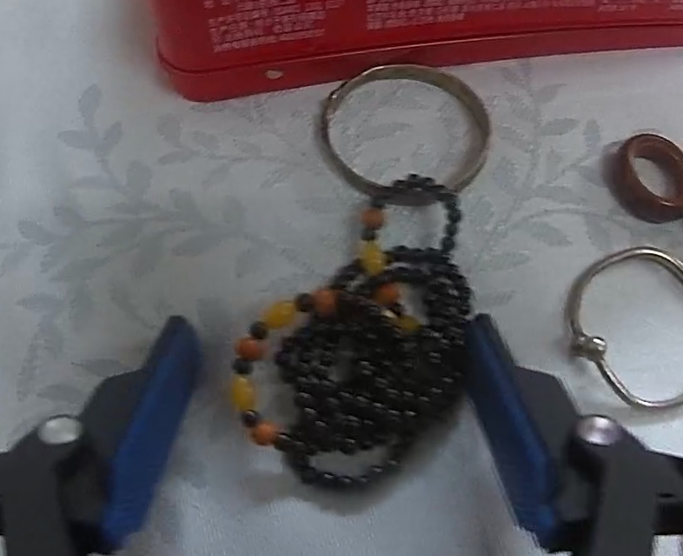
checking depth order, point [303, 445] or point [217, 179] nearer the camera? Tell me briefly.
That would be point [303, 445].
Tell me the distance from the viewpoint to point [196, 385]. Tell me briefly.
About 4.6 inches.
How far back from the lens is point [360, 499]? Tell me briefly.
I'd say 4.2 inches.
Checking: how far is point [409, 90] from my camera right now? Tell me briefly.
It's about 6.0 inches away.
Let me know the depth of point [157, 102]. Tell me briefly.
It's about 5.9 inches away.
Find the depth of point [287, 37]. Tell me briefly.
Maybe 5.3 inches.
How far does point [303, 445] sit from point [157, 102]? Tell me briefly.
Roughly 4.3 inches.
